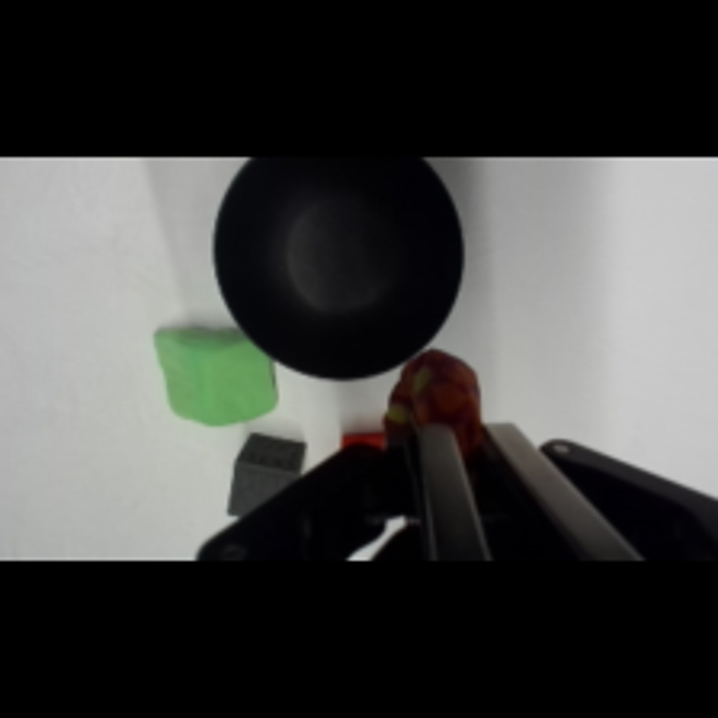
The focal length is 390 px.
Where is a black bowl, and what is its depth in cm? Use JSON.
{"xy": [338, 264], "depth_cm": 33.1}
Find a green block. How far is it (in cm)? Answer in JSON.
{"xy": [213, 373], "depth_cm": 31.6}
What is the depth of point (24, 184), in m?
0.317
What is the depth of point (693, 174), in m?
0.311
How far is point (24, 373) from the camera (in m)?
0.363
